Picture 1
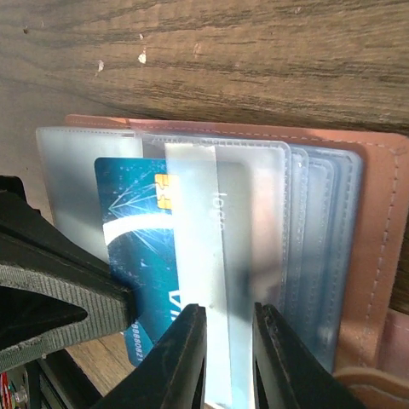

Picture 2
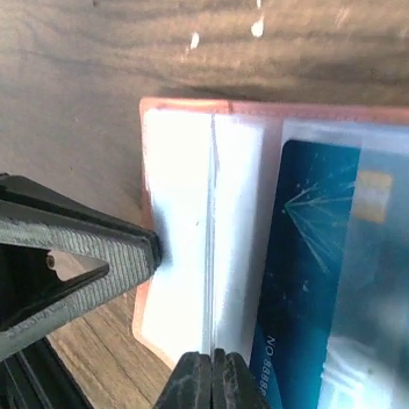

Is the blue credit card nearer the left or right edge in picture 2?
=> right
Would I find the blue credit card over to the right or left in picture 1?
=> left
